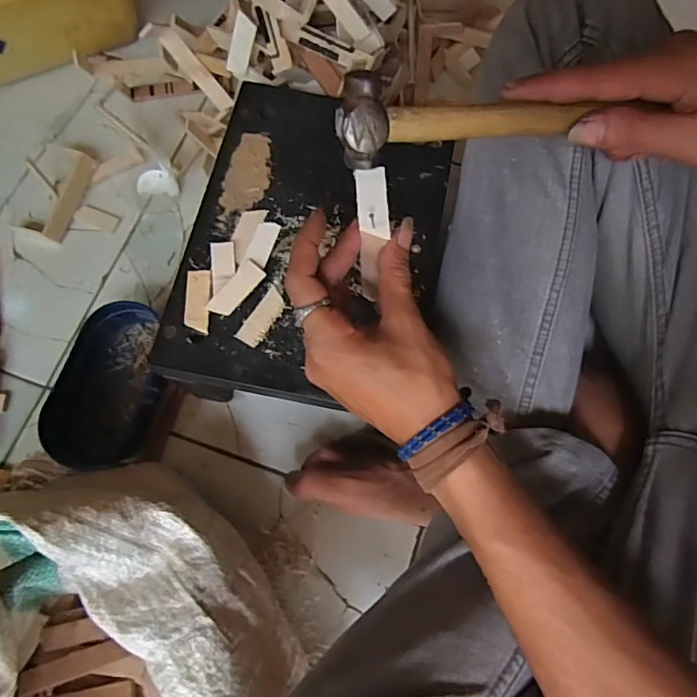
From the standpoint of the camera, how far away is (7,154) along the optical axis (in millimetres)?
601

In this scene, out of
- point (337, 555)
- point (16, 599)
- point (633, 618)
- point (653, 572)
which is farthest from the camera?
point (337, 555)

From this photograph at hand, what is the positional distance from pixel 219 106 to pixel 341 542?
0.49 m

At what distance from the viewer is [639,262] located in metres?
0.40

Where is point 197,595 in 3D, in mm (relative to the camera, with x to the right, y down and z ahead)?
(-102, 169, 361)

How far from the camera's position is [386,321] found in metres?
0.30

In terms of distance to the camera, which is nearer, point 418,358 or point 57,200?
point 418,358

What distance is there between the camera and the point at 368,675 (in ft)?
0.87

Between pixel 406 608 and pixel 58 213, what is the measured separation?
1.765 ft

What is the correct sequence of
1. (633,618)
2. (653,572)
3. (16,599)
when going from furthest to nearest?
1. (16,599)
2. (653,572)
3. (633,618)

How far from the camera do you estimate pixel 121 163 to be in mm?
582

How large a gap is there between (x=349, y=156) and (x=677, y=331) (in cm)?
28.6

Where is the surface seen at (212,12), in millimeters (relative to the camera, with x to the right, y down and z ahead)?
(-179, -452, 681)

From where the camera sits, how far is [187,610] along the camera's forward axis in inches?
13.96

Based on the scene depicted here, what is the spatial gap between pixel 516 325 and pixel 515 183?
11.5cm

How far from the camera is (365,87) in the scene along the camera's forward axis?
0.25 metres

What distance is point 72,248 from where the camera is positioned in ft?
1.86

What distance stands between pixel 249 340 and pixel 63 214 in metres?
0.33

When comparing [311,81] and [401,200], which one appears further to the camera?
[311,81]

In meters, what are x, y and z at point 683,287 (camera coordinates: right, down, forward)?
(0.261, -0.048, 0.377)

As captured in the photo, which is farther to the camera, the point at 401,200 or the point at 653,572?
the point at 401,200

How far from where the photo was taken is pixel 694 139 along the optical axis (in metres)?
0.26

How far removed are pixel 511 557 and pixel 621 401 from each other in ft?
0.76
